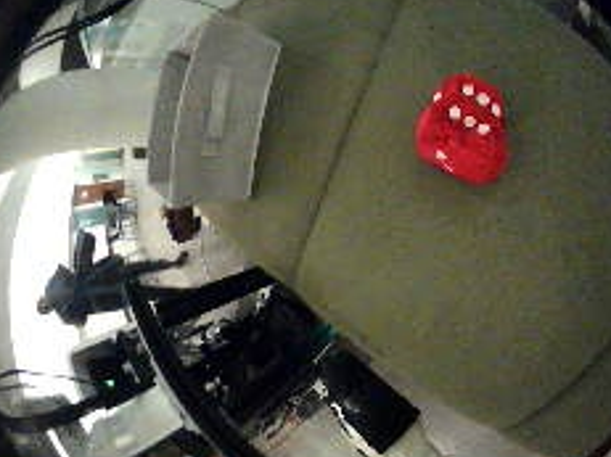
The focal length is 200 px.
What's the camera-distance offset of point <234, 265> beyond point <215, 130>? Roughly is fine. 1124 mm
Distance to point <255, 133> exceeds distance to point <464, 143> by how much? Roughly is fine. 233 mm
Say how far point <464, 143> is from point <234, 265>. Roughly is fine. 1502 mm
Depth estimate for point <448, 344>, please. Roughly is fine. 217 mm
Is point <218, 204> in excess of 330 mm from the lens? yes
